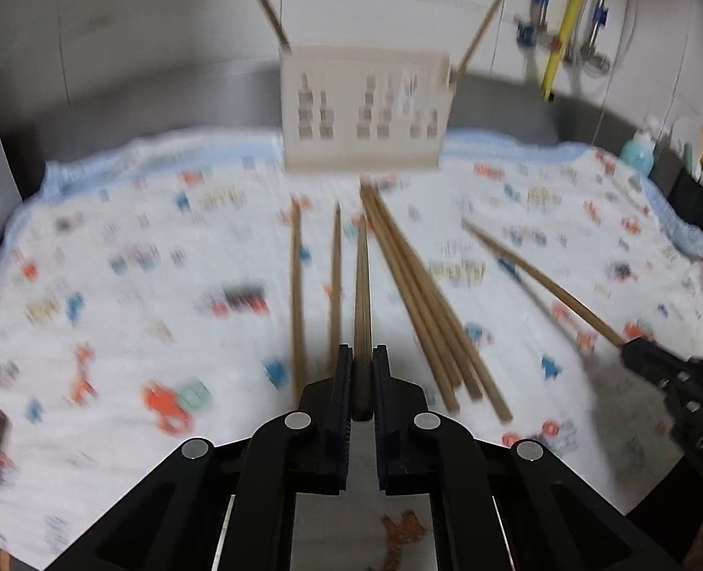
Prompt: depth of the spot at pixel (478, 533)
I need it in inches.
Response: around 1.7in

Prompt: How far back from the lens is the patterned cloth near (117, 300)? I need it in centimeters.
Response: around 21.9cm

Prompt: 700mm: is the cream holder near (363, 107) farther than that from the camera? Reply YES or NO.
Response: NO

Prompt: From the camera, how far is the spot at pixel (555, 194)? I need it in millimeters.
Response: around 379mm

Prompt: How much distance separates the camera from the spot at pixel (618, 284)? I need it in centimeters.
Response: around 26.4cm

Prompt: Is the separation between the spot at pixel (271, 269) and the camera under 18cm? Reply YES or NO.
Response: NO

